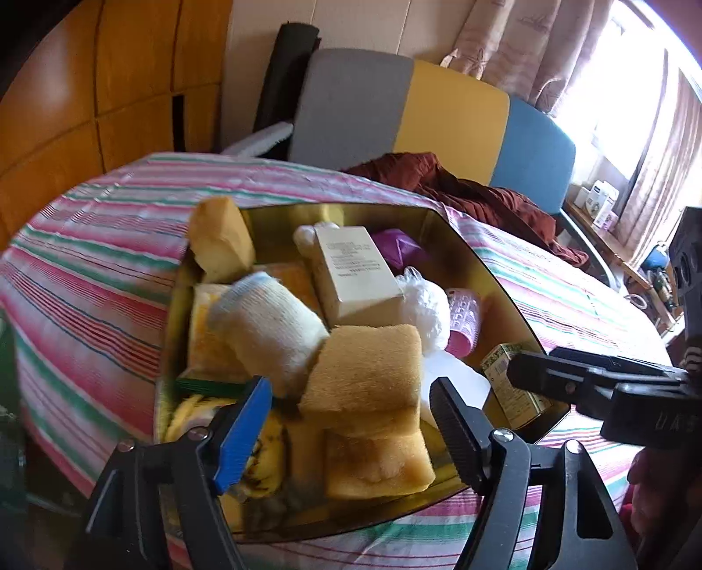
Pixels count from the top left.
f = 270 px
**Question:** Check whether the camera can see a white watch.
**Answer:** no

**Question:** Find a rolled white sock and give the pixel.
**Answer:** (268, 325)

**Question:** hey which is further back, point (481, 199) or the green box
**Answer:** point (481, 199)

**Question:** Give the pixel coordinates of the gold tray.
**Answer:** (465, 250)

